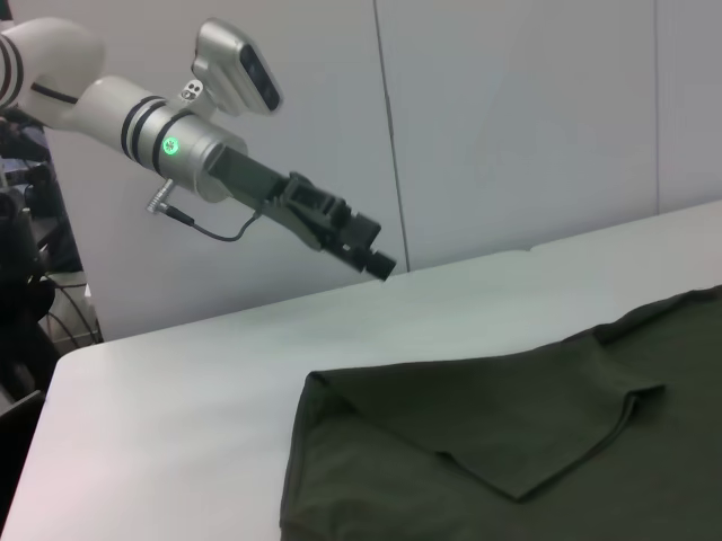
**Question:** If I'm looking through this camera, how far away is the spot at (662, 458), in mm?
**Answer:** 436mm

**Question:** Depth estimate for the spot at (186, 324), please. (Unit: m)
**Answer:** 0.850m

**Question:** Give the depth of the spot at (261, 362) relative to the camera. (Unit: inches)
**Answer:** 27.5in

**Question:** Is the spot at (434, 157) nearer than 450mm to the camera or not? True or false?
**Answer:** false

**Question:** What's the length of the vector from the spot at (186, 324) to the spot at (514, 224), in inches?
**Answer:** 18.4in

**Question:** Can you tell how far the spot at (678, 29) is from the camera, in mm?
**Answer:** 935mm

